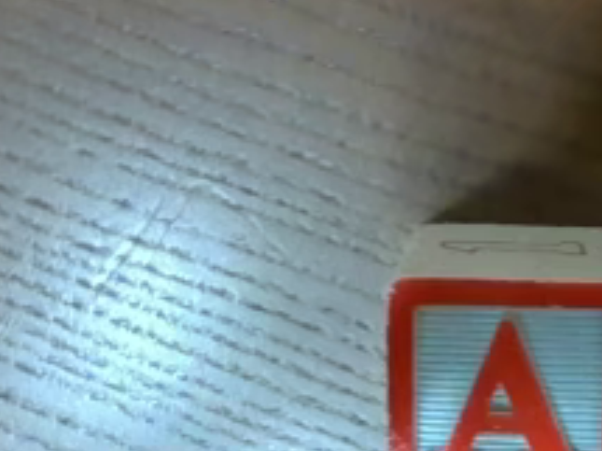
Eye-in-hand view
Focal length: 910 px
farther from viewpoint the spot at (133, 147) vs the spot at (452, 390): spot at (133, 147)
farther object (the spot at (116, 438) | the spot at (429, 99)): spot at (116, 438)
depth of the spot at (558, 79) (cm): 12
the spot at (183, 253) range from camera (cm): 14
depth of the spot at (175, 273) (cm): 14
